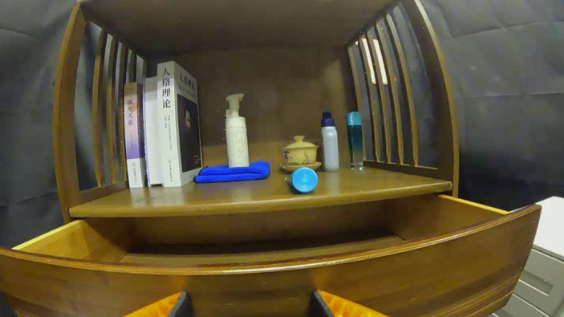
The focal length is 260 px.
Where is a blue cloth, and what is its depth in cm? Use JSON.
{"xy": [213, 172], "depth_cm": 47.5}
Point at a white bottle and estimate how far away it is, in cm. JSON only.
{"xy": [235, 120], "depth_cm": 50.7}
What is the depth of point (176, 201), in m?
0.31
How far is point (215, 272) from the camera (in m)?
0.13
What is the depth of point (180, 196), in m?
0.34
